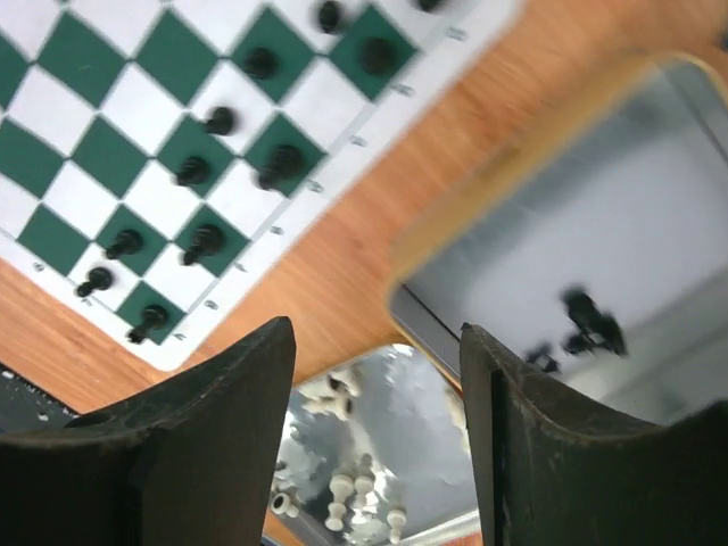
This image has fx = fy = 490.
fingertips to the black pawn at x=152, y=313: 23.3 cm.
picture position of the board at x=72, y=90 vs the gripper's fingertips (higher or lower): Higher.
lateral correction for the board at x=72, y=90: Left.
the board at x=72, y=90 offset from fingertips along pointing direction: 16.6 cm.
